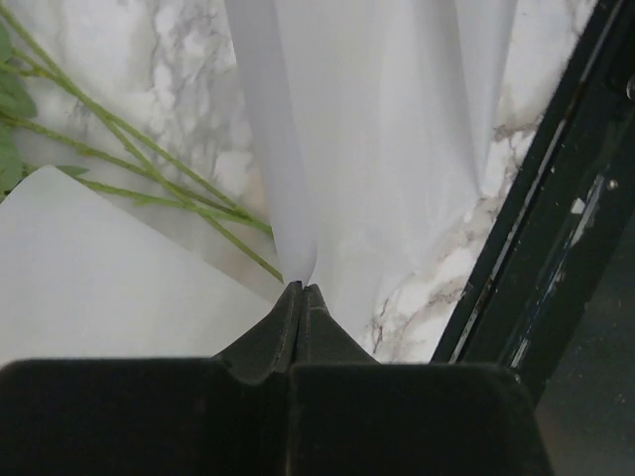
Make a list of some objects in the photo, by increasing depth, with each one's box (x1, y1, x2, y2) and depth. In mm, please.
- white paper: [0, 168, 270, 365]; 278 mm
- white paper: [226, 0, 515, 335]; 341 mm
- black metal frame: [433, 0, 635, 401]; 410 mm

